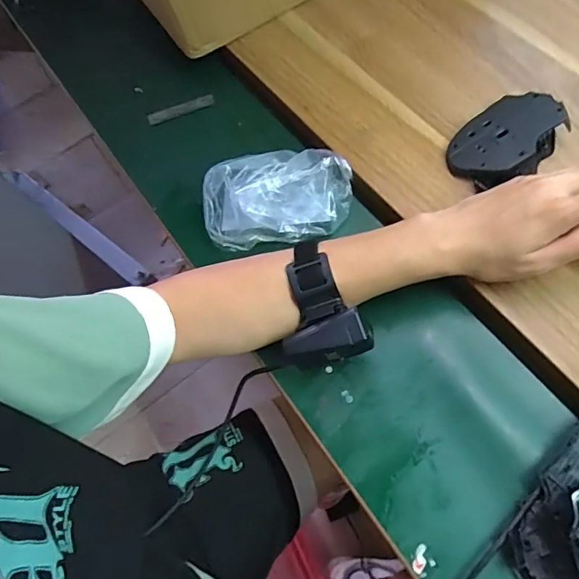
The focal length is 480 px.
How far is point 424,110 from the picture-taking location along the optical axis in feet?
1.568

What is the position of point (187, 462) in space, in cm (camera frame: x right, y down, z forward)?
(-11.0, 19.1, 55.4)

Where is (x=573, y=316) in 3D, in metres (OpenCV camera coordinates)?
(0.233, 0.022, 0.378)

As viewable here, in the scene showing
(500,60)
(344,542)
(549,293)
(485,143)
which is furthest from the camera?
(344,542)

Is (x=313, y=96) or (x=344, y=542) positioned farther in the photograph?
(x=344, y=542)

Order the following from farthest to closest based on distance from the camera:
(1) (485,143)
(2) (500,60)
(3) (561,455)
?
1. (2) (500,60)
2. (1) (485,143)
3. (3) (561,455)

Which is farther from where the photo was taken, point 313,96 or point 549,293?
point 313,96

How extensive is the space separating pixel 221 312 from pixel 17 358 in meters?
0.149

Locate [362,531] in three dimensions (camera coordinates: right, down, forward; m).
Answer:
(0.173, 0.557, 1.121)

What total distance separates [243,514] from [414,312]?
0.316m

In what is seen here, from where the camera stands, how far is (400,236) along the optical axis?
386 millimetres

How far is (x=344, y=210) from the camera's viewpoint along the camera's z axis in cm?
47.0

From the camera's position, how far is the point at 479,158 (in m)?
0.430

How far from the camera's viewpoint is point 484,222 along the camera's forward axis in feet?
1.184

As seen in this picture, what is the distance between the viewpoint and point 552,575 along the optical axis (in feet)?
1.064

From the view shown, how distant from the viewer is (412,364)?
0.411 meters

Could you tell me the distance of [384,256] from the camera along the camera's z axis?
388 mm

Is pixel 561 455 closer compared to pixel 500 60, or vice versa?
pixel 561 455

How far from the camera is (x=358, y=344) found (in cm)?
37.2

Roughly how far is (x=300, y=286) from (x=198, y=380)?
2.799 ft

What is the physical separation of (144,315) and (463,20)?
46.2 cm

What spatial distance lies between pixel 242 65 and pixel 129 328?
326mm

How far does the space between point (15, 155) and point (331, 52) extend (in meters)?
1.347
